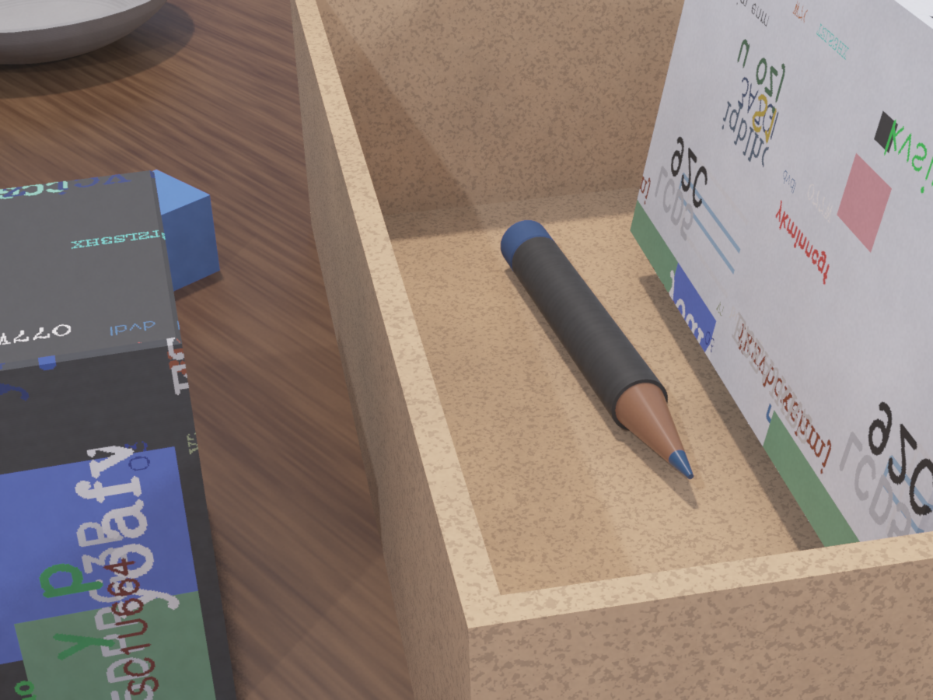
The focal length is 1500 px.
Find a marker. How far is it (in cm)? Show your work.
Location: (594, 341)
Edge pixels: (578, 367), (625, 335)
Size in the image = sqrt((625 - 578)**2 + (367 - 335)**2) = 57 px
Physical size ~ 1.3 cm
Distance from the camera = focal length * physical size / size in the image = 1500 * 1.3 / 57 = 34.2 cm
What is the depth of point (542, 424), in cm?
34.1
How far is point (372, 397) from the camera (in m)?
0.283
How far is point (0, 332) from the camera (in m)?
0.235
